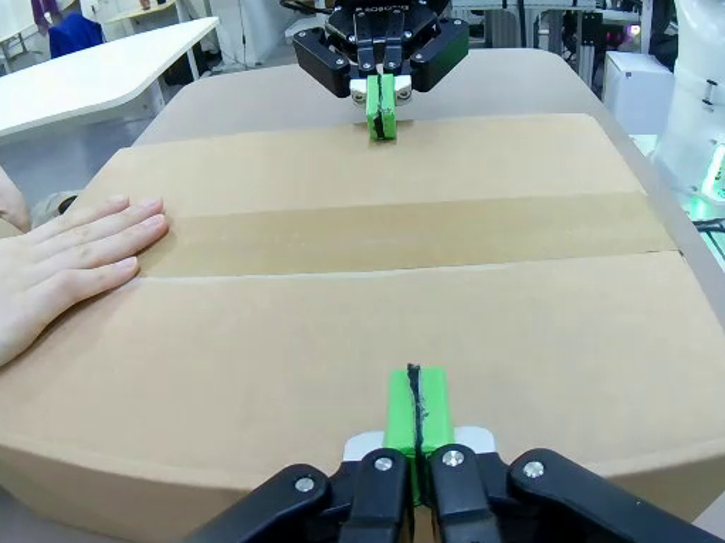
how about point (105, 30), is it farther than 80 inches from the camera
Yep.
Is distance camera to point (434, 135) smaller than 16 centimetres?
Nope.
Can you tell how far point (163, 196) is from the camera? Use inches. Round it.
Around 12 inches.
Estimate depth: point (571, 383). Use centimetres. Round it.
Around 17 centimetres.
